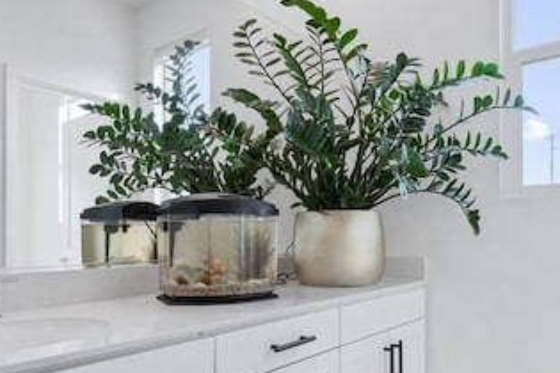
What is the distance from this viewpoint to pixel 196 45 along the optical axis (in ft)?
5.97

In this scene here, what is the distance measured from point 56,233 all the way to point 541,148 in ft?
5.49

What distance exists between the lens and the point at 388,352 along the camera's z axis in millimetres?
1612

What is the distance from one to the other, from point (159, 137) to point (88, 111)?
23 centimetres

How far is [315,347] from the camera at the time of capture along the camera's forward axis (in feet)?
4.27

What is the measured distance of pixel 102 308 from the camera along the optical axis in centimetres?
131

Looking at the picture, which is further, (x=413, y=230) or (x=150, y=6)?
(x=413, y=230)

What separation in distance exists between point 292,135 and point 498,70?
85cm

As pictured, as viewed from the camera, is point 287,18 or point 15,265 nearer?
point 15,265

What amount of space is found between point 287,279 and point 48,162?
3.22ft

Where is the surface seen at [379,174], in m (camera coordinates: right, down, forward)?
(0.37, -0.03, 1.77)

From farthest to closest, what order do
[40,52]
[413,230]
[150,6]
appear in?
[413,230]
[150,6]
[40,52]

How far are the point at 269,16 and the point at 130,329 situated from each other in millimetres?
1609

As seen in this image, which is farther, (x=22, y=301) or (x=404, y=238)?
(x=404, y=238)

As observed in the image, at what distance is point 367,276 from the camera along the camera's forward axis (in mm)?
1696

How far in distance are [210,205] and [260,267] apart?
0.84 feet

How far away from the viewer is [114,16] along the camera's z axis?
159 cm

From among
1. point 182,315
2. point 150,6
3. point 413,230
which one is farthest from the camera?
point 413,230

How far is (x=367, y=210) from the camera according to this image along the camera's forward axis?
1754 millimetres

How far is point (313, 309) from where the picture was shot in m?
1.31

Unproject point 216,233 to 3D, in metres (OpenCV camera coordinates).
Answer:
(-0.19, 0.15, 1.45)

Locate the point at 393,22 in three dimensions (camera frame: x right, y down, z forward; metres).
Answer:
(0.50, -0.70, 2.18)

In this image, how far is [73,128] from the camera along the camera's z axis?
147 cm
